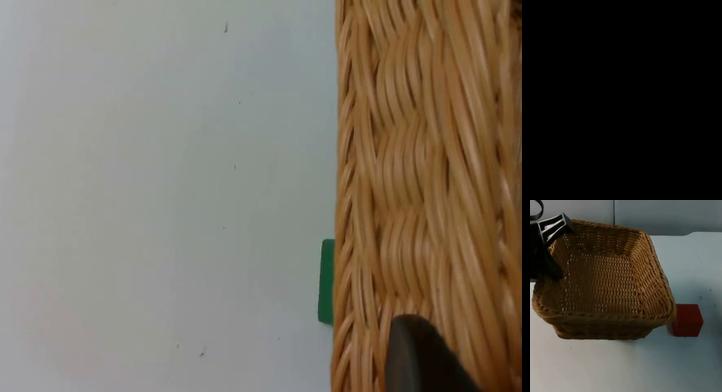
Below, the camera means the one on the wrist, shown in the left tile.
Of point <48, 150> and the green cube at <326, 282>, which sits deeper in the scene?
Probably the green cube at <326, 282>.
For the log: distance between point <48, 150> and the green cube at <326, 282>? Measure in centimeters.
Approximately 17 centimeters.
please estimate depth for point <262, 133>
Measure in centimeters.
Close to 31 centimeters.
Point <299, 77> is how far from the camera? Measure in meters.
Depth: 0.32 meters.
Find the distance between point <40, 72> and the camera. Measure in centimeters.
24 centimeters from the camera.
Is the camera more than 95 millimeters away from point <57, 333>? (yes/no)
Yes
